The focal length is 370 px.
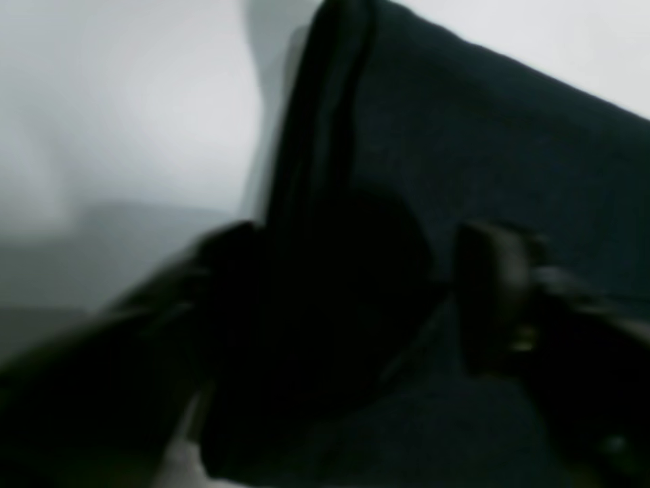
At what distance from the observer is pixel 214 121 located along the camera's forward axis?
126 millimetres

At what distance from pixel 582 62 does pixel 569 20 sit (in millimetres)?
19

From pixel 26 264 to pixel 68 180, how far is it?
0.03 m

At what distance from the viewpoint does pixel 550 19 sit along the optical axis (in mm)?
144

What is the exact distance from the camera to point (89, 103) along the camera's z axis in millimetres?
122

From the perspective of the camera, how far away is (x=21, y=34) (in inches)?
4.73

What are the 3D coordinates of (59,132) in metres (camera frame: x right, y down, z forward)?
(-0.080, -0.034, 0.120)

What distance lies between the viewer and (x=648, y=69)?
0.15 meters

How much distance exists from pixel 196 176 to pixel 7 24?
0.229ft

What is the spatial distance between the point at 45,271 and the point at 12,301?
1.2 centimetres

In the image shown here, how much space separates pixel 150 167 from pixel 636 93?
19.5cm

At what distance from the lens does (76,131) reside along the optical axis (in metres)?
0.12

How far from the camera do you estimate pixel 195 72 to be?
12.6cm

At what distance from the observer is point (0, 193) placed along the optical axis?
0.386 ft

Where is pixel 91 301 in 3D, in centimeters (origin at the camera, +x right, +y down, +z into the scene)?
(-7.0, 1.7, 11.9)

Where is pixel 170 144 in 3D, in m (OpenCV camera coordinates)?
(-0.049, -0.032, 0.124)

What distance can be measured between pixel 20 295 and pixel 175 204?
5.0 cm

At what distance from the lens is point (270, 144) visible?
0.12 m
